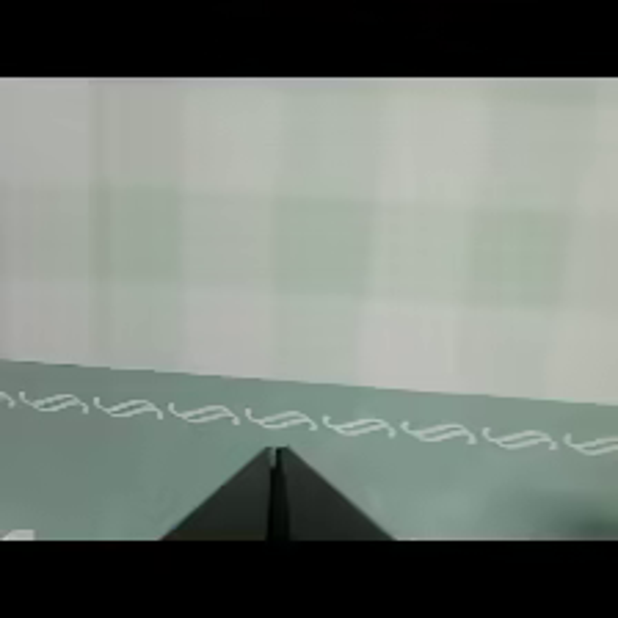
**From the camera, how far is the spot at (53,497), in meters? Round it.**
0.32 meters or so.

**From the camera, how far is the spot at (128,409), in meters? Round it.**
0.31 meters or so.

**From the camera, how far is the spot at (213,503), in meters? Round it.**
0.15 meters or so.

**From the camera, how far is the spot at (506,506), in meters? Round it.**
0.31 meters or so.

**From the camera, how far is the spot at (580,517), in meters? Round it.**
0.30 meters or so.

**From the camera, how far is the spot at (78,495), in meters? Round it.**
0.32 meters or so.

